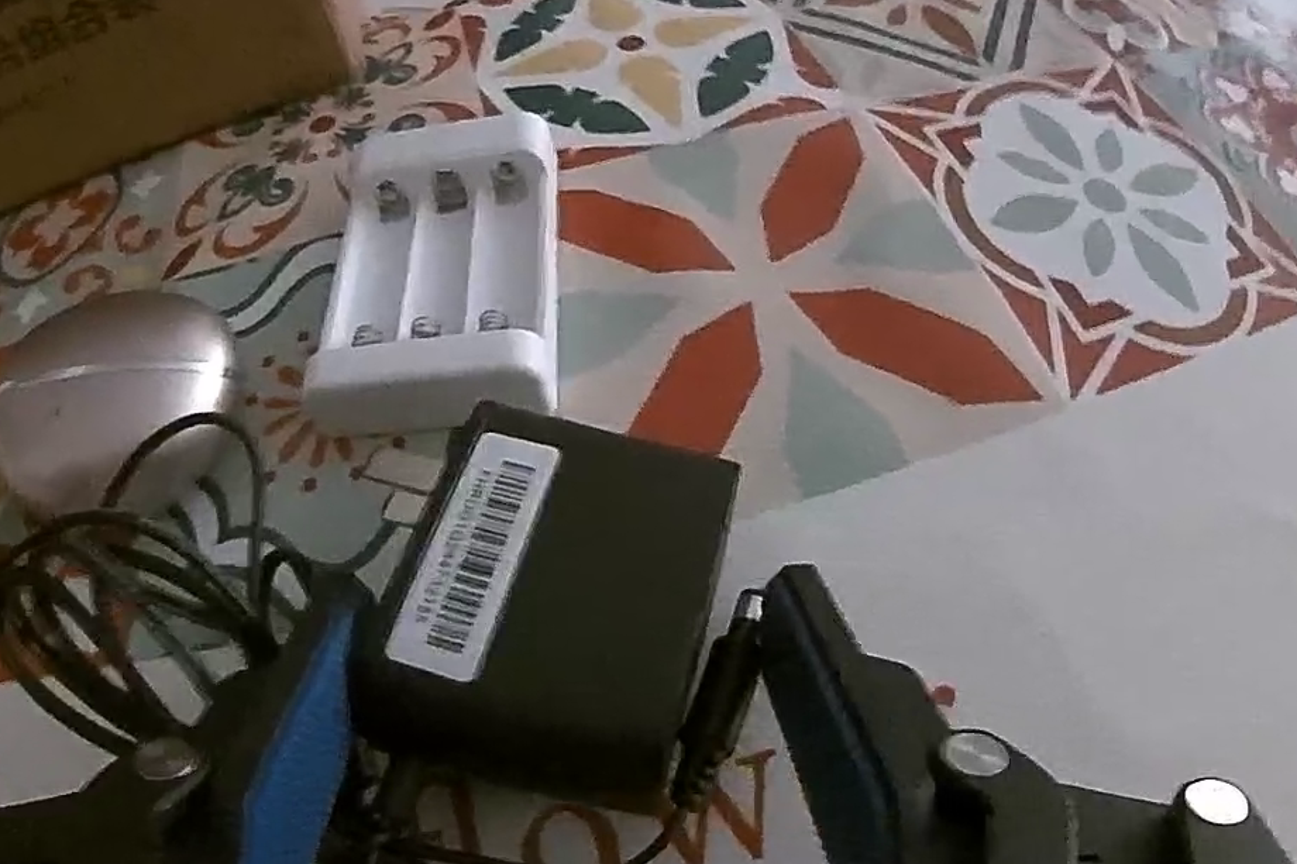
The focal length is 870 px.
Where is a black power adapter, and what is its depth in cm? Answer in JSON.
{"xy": [532, 650], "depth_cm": 10.0}
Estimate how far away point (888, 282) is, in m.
0.168
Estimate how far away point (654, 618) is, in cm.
10.3
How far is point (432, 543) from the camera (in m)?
0.110
